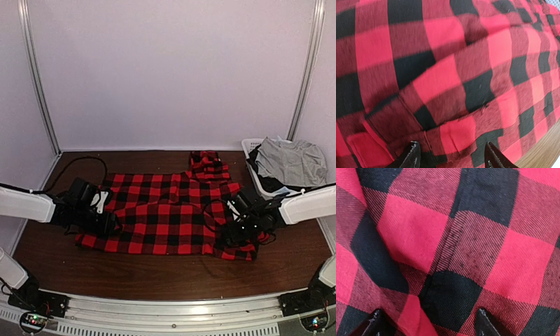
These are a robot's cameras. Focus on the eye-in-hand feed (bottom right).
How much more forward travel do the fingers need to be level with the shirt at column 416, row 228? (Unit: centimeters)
Around 2.4 cm forward.

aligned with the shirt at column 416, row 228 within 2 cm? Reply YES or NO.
NO.

